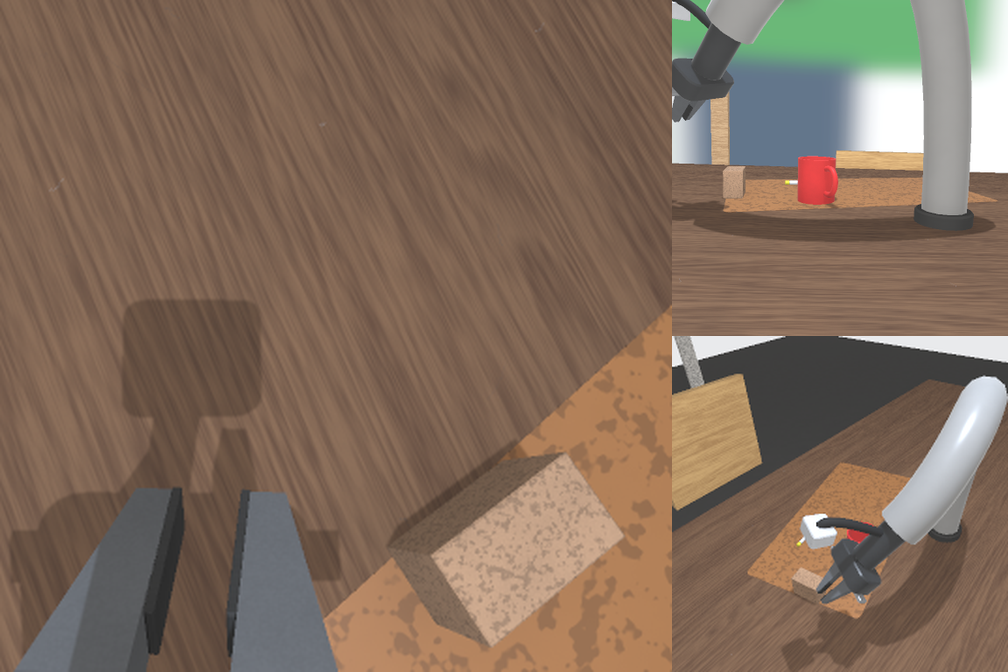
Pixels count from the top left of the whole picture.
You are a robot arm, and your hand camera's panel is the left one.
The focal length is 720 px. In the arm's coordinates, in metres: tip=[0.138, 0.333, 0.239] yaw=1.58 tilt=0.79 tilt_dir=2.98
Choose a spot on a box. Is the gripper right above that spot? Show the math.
Box: pixel (505, 545)
Spot straight below the gripper: (191, 507)
Gap right in the image: about 0.107 m
Gap up in the image: about -0.009 m
Image right, in the arm's axes = (cos(yaw), sin(yaw)) = (cos(1.58), sin(1.58)) = (-0.009, 1.000)
Image up, in the arm's axes = (-sin(yaw), cos(yaw)) = (-1.000, -0.009)
Move = gap right * image right + gap up * image up = 0.107 * (-0.009, 1.000) + (-0.009) * (-1.000, -0.009) = (0.008, 0.107) m
Target = tip + move = (0.138, 0.333) + (0.008, 0.107) = (0.146, 0.440) m
Length of the move = sqrt(0.008^2 + 0.107^2) = 0.107 m
Lined up (within 0.02 m)? 0.107 >= 0.02, so no
